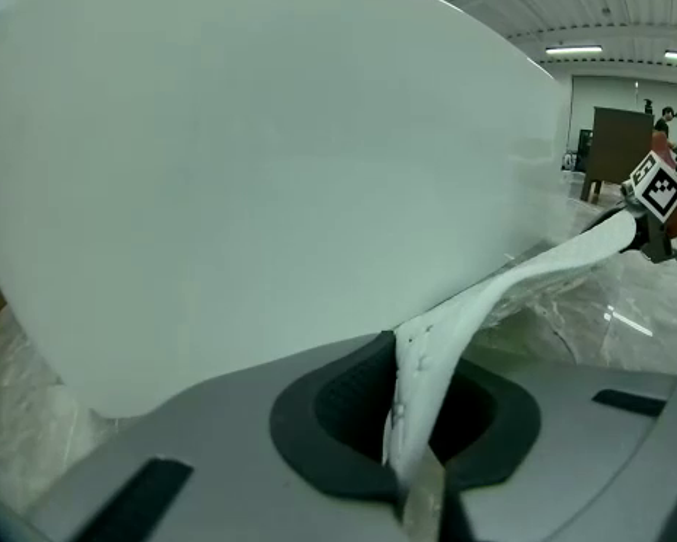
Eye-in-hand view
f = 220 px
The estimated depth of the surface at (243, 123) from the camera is 18.1 centimetres.
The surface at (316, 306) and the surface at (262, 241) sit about 12.2 centimetres from each other.
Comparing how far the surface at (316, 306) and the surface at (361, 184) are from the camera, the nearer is the surface at (361, 184).
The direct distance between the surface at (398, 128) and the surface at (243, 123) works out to 18.0 centimetres.
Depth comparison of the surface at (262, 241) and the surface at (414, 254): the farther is the surface at (414, 254).
